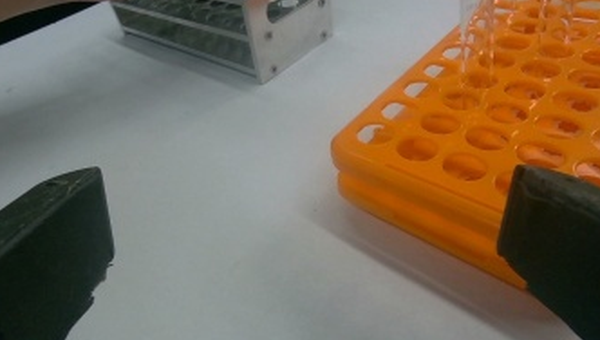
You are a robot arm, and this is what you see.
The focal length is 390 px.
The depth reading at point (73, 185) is 7.5 centimetres.
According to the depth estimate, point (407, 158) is 19.0 centimetres from the camera.
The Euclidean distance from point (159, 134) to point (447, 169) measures 21.9 centimetres.
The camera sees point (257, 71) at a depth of 33.4 centimetres.
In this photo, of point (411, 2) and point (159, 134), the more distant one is point (411, 2).
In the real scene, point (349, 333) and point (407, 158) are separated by 8.5 centimetres, point to point.
